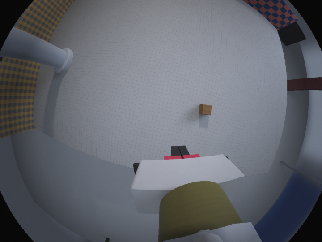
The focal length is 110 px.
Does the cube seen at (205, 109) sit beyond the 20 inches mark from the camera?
no
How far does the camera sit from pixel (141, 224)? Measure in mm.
1158 millimeters
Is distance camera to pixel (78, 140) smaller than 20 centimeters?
no
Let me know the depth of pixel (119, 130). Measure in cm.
27 centimeters
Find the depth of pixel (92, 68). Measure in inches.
9 inches
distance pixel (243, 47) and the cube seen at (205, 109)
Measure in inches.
11 inches
